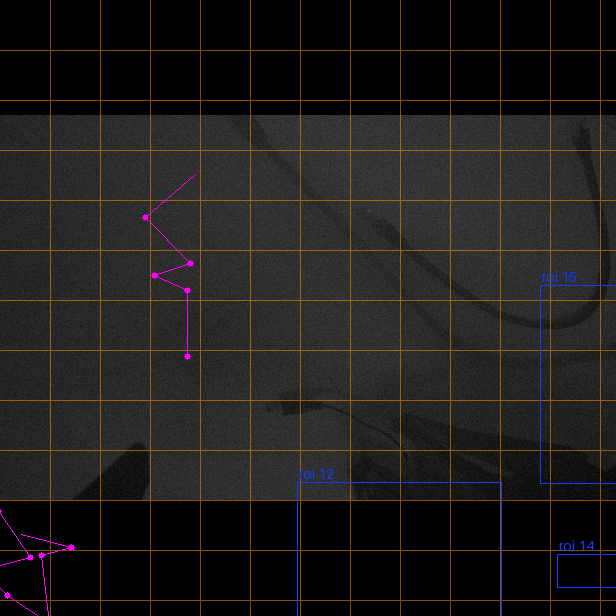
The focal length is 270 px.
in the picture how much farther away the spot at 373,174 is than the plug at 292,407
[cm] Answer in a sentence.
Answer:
Relative to the camera, the spot at 373,174 is deeper than the plug at 292,407 by 6.9 centimeters.
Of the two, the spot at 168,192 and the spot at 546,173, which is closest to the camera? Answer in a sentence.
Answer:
For the spot at 168,192 versus the spot at 546,173, closer to the camera is the spot at 168,192.
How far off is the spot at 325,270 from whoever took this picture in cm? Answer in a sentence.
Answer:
The spot at 325,270 lies at roughly 20.8 centimeters from the camera.
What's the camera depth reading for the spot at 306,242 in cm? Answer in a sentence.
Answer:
The estimated depth of the spot at 306,242 from the camera is 20.7 centimeters.
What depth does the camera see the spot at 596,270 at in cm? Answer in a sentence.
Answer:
The range from the camera to the spot at 596,270 is 33.2 centimeters.
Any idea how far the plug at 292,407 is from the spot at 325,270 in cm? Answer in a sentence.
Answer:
Going straight from the plug at 292,407 to the spot at 325,270 covers 9.5 centimeters.
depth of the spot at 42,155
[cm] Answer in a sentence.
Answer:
The spot at 42,155 lies at roughly 14.9 centimeters from the camera.
